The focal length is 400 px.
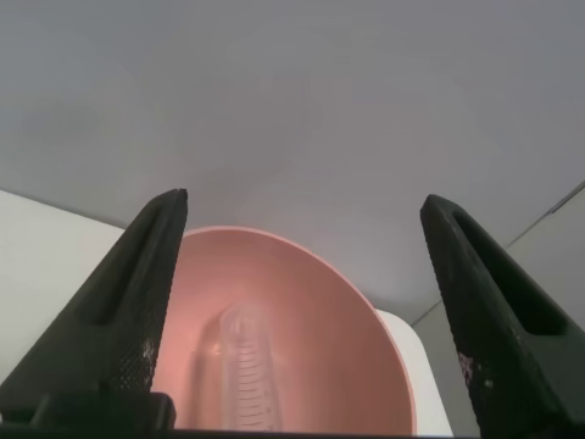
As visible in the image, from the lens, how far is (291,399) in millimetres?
223

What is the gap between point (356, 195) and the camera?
0.912 ft

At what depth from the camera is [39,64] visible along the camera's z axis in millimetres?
202

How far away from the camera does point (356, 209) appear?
286 millimetres

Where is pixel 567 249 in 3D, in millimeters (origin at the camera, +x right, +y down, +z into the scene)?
(223, 24, 331)

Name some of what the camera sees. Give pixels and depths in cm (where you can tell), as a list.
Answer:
- clear ribbed tube (244, 366)
- pink bowl (371, 354): 22.1 cm

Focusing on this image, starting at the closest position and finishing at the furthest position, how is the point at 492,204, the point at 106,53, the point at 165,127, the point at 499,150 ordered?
the point at 106,53
the point at 165,127
the point at 499,150
the point at 492,204

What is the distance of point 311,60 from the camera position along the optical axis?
21.5cm

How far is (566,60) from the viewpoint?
0.23 metres

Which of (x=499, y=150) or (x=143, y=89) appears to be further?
(x=499, y=150)

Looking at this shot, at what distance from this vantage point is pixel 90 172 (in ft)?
0.81

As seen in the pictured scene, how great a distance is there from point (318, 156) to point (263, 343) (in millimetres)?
120

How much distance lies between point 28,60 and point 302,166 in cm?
16.4

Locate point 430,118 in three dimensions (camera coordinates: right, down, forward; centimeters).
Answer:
(8.3, -6.1, 24.4)

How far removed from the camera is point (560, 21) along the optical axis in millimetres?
213

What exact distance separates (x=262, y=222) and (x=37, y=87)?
161 millimetres

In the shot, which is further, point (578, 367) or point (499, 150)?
point (499, 150)

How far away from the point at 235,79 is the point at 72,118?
99 mm
